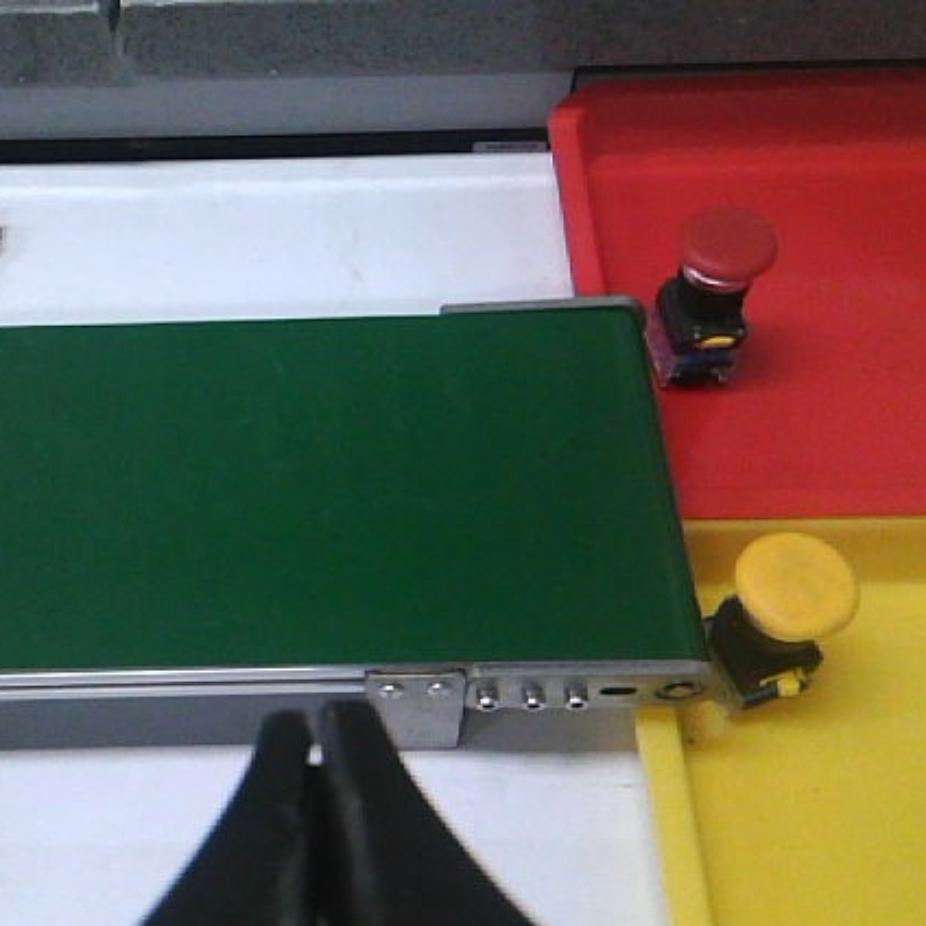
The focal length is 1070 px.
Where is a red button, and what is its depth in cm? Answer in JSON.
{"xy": [726, 241], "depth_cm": 42.3}
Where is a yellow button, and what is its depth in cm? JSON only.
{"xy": [793, 584], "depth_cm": 34.5}
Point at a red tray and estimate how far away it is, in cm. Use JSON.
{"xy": [868, 405], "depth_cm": 47.1}
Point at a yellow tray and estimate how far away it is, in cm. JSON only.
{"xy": [837, 820], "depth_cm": 37.6}
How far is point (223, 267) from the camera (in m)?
0.537
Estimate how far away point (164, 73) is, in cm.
52.7
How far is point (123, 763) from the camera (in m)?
0.405
